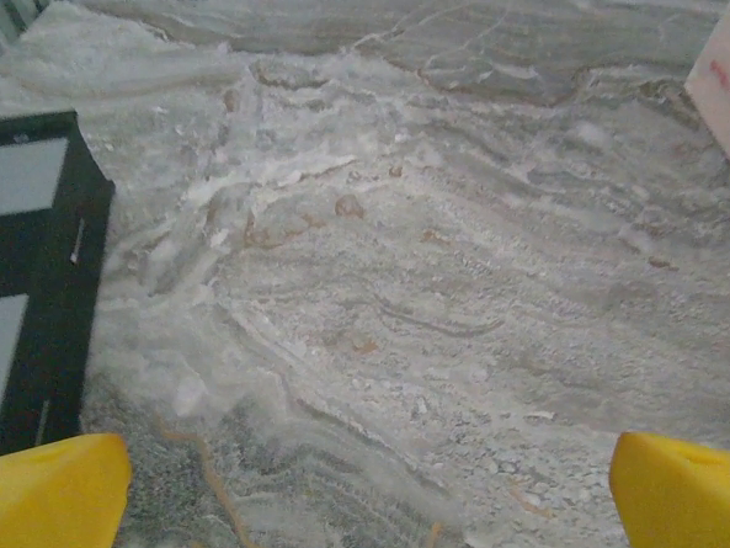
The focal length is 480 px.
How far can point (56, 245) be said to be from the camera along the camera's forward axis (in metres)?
0.17

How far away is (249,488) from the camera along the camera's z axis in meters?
0.15

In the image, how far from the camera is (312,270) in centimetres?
20.6

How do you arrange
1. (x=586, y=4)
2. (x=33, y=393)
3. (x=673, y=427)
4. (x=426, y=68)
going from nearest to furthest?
(x=33, y=393), (x=673, y=427), (x=426, y=68), (x=586, y=4)

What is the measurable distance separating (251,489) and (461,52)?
0.29 m

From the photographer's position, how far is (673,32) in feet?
1.08

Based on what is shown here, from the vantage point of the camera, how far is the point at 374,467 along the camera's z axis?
156 mm

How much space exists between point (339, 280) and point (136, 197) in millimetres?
114

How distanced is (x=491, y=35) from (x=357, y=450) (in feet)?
0.96

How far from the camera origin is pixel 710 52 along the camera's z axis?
0.875 ft

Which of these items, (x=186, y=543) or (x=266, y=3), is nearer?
(x=186, y=543)

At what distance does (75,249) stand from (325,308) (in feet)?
0.33

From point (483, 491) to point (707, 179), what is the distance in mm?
197

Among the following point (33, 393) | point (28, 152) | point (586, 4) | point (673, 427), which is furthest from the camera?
point (586, 4)

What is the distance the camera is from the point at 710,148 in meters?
0.25

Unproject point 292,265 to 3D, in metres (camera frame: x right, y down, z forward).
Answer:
(-0.031, -0.004, 0.208)

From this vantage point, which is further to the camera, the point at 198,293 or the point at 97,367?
the point at 198,293

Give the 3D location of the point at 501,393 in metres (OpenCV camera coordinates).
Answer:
(0.049, 0.043, 0.172)

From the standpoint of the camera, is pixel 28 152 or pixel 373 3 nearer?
pixel 28 152

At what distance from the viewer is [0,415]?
125 mm

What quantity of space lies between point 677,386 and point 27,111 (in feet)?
1.17

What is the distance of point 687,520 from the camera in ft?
0.24

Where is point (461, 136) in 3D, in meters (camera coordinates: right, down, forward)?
(0.052, -0.074, 0.262)
